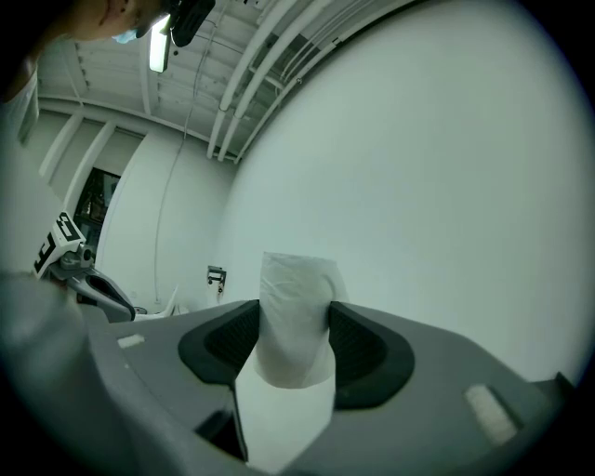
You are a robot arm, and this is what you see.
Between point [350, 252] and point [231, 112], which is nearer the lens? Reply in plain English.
Point [350, 252] is the nearer one.
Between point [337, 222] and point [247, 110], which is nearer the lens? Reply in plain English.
Point [337, 222] is the nearer one.
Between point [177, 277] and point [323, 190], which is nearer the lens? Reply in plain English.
Point [323, 190] is the nearer one.
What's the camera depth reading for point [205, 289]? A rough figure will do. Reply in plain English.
It's roughly 1.5 m from the lens.
